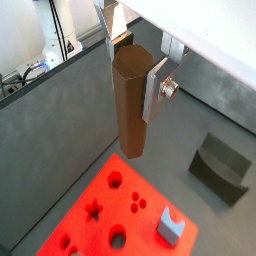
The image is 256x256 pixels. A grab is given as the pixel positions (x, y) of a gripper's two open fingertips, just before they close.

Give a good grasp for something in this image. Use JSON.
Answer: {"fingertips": [[163, 242], [173, 218]]}

